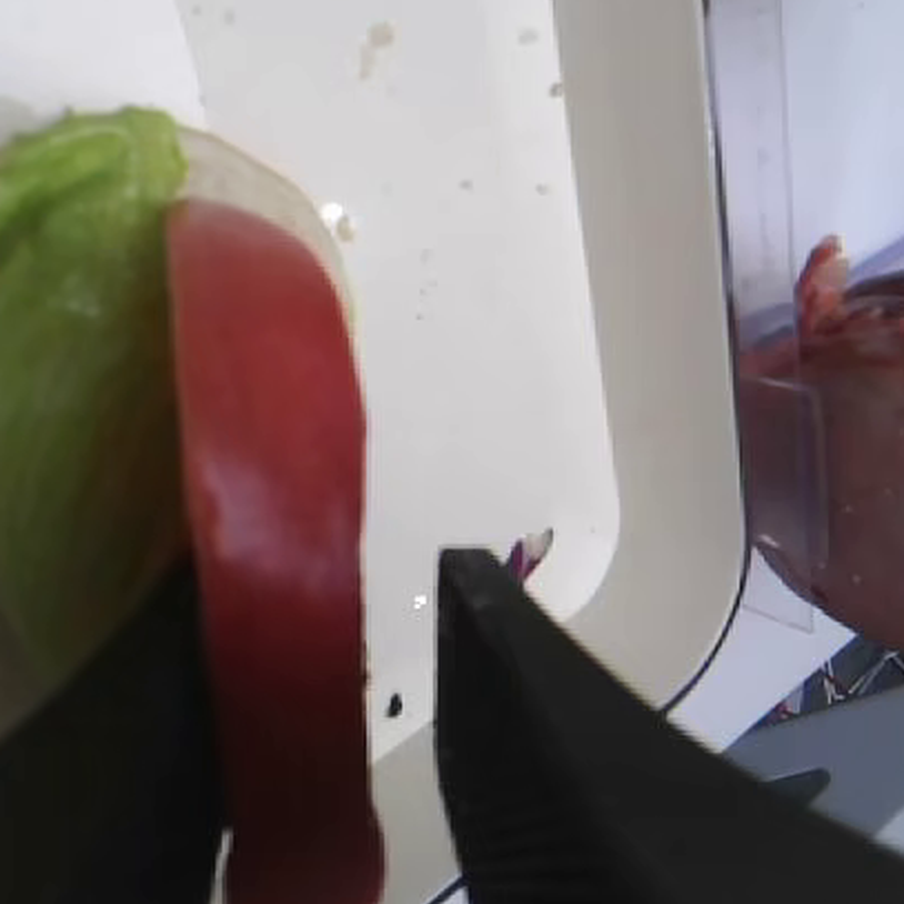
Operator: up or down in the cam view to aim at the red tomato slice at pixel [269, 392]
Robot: up
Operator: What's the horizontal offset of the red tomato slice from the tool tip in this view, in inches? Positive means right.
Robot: -0.3
